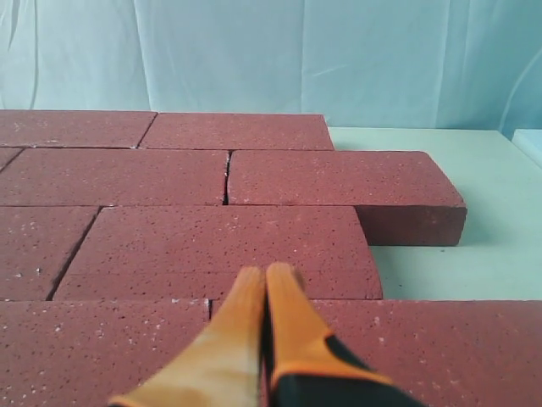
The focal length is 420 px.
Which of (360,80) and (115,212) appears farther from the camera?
(360,80)

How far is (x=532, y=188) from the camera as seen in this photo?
0.533 meters

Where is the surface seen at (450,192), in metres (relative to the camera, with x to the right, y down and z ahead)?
(0.183, 0.007, 0.424)

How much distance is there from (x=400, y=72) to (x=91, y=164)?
0.491 meters

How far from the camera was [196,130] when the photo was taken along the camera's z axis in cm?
54.3

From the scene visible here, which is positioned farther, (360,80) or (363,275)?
(360,80)

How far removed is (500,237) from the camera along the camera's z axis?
0.446 m

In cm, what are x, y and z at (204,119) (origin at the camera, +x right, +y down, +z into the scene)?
(-9.0, -9.2, 57.4)

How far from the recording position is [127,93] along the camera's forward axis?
703 mm

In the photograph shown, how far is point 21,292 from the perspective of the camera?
0.297 m

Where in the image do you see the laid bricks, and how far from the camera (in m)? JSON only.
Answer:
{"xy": [221, 242], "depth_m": 0.347}

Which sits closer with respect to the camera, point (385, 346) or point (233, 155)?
point (385, 346)

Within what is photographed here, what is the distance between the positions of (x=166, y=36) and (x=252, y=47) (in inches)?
5.31

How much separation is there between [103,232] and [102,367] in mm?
135

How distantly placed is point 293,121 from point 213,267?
305 millimetres

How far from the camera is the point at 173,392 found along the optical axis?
0.200 ft

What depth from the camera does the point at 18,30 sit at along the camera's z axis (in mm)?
651

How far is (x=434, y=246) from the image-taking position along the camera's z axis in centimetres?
43.1
